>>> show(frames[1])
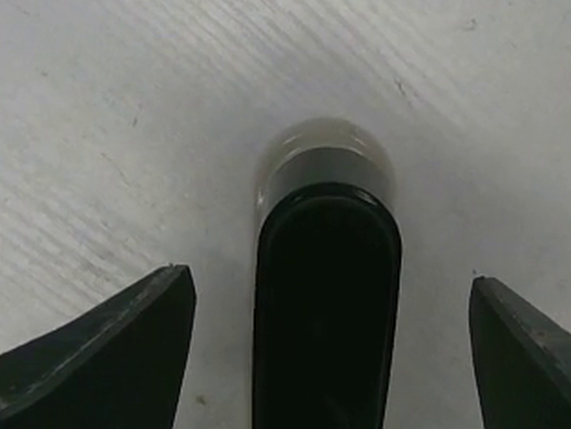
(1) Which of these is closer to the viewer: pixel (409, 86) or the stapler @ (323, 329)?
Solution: The stapler @ (323, 329)
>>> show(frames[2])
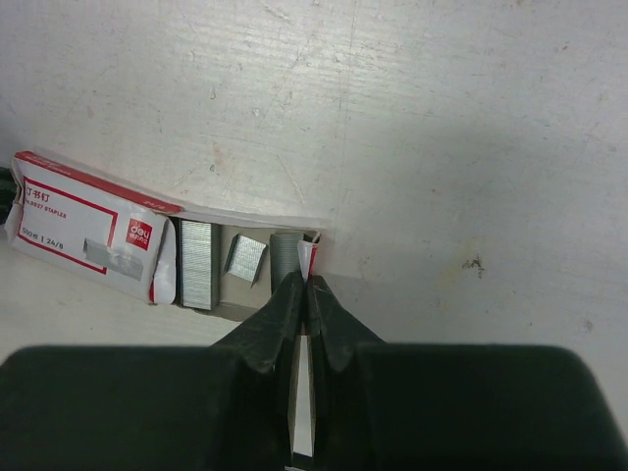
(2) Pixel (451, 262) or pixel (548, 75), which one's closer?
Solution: Pixel (548, 75)
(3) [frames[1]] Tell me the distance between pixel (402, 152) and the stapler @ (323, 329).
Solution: 6.8 centimetres
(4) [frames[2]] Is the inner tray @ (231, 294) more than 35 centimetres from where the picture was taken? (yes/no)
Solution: No
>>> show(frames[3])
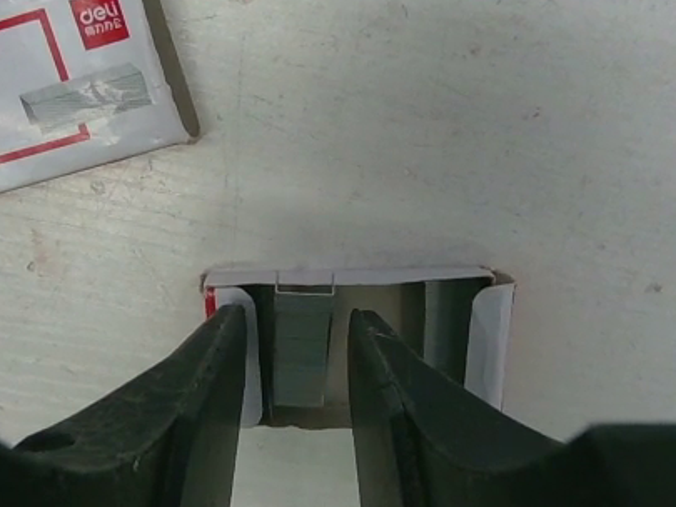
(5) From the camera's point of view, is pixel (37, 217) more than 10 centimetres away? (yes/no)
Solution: Yes
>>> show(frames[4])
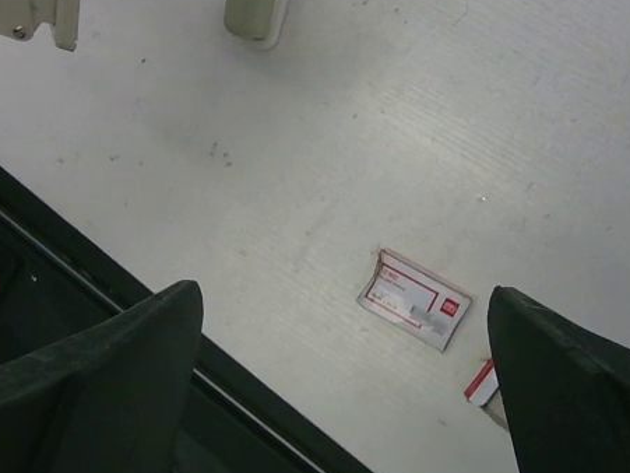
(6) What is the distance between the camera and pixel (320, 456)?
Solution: 38.7 centimetres
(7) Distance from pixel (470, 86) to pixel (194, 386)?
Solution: 29.4 centimetres
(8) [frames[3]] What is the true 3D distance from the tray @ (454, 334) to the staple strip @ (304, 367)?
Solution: 3.5 centimetres
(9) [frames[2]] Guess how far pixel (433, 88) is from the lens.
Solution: 12.5 centimetres
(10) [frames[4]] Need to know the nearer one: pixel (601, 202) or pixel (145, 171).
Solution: Pixel (601, 202)
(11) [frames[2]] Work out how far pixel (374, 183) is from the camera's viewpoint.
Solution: 13.6 centimetres
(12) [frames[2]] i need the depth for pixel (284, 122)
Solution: 13.6 centimetres
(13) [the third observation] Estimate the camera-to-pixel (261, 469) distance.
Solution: 17.5 centimetres
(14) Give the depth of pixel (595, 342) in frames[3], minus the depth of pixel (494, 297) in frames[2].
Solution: 2.4 centimetres
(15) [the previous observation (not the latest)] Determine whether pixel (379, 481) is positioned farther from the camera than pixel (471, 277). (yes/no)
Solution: No
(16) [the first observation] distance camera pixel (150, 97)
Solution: 18.7 centimetres
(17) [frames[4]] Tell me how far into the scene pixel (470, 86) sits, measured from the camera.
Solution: 36.1 centimetres
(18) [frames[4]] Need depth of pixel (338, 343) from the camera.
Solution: 38.3 centimetres
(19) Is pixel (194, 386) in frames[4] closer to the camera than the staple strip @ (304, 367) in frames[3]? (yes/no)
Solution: No
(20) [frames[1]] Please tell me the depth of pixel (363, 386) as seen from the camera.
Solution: 14.1 centimetres
